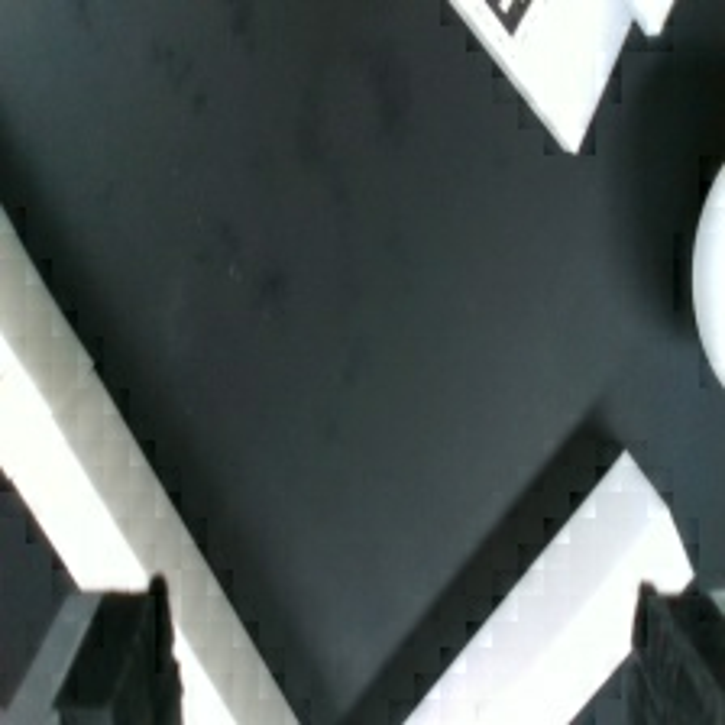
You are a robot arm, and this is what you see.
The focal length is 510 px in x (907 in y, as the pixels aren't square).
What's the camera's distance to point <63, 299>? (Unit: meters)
roughly 0.19 m

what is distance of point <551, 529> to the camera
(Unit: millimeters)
roughly 217 mm

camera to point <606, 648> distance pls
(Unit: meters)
roughly 0.19 m

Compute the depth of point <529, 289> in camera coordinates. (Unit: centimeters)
roughly 20 cm

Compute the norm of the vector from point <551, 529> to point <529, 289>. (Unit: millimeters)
roughly 60 mm

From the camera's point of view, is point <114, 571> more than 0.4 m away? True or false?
false

